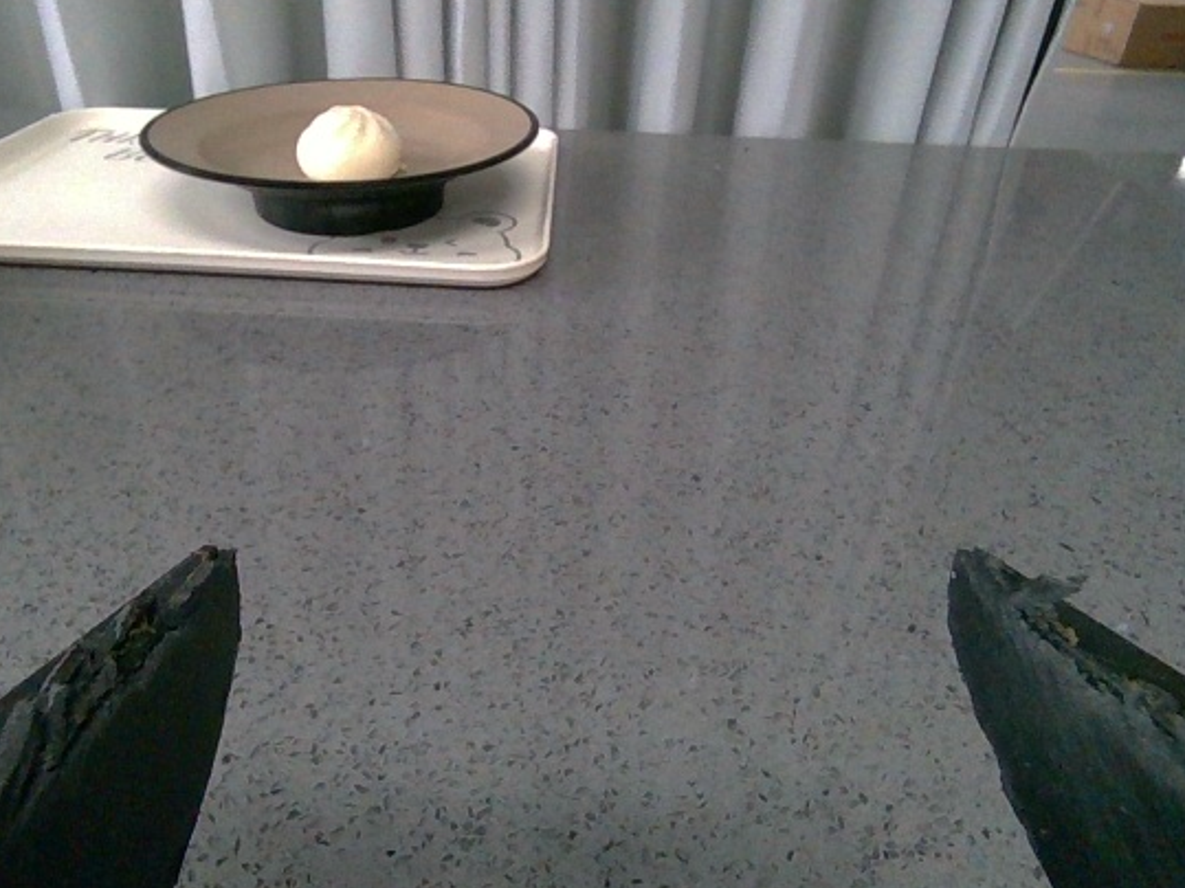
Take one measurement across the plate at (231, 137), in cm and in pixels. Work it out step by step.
True size ≈ 18.8 cm
Edge pixels: (150, 157), (511, 157)
Size in the image = 511 − 150 = 361 px
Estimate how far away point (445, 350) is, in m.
0.386
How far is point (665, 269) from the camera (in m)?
0.468
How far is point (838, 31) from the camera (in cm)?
69.1
